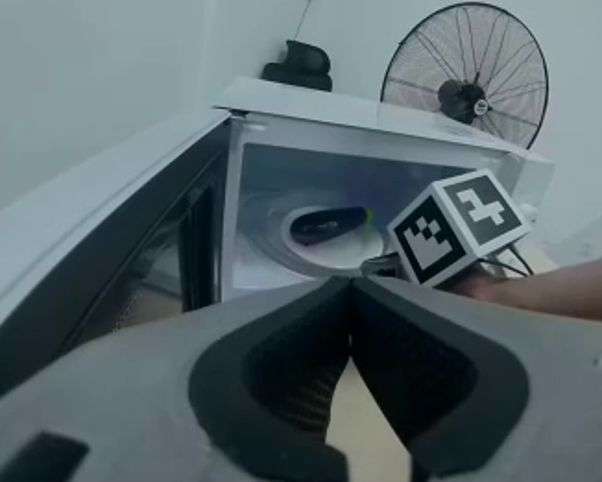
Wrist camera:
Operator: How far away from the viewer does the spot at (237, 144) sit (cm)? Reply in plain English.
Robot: Roughly 23.6 centimeters from the viewpoint.
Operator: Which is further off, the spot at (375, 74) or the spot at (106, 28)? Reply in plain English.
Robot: Farther: the spot at (375, 74)
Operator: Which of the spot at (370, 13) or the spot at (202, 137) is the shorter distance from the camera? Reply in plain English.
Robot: Pretty sure it's the spot at (202, 137).
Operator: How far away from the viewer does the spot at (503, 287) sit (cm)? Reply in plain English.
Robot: Looks like 20.0 centimeters.
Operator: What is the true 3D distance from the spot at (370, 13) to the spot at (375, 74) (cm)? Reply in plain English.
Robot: The distance is about 37.9 centimeters.
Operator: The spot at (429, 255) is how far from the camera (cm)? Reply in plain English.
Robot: Estimated at 21.5 centimeters.
